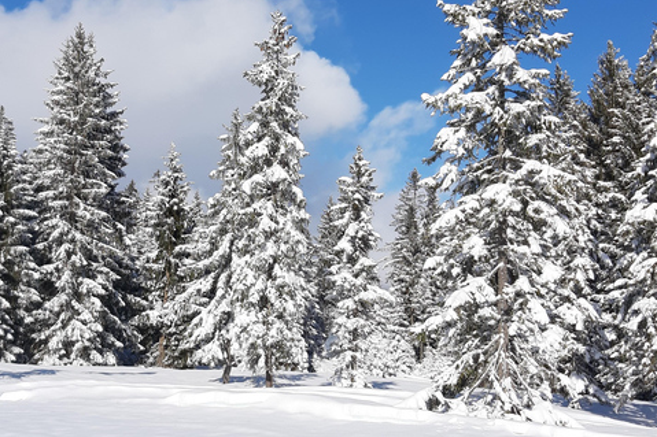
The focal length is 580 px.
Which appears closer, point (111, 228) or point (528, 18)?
point (528, 18)

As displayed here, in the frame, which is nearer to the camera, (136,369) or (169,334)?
(136,369)

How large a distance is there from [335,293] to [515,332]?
46.4 feet

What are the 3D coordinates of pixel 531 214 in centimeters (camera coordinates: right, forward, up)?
(502, 1464, 11)

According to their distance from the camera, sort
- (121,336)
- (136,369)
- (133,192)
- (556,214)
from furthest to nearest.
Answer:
(133,192) → (121,336) → (136,369) → (556,214)

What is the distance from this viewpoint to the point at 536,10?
1527 centimetres

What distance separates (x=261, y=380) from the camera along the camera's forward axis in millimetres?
29061

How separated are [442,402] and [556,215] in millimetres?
5387

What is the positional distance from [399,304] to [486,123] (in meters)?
36.7

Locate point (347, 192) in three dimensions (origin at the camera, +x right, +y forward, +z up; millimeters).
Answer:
(947, 29220, 1318)

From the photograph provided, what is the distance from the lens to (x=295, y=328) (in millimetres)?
25164

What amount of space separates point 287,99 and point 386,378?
21082mm

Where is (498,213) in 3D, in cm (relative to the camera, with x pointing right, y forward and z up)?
(419, 1453, 14)

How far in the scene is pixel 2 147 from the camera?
110 ft

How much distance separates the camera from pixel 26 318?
3085cm

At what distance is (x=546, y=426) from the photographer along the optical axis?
1127 centimetres

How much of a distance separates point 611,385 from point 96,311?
28.4 metres

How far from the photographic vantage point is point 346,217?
1147 inches

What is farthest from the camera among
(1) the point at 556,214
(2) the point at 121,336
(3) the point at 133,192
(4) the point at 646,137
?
(3) the point at 133,192

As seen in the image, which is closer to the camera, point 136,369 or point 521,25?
point 521,25

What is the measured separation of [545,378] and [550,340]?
3.45 feet

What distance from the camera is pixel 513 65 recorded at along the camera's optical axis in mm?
15011

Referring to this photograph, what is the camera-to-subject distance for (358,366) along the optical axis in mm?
27712
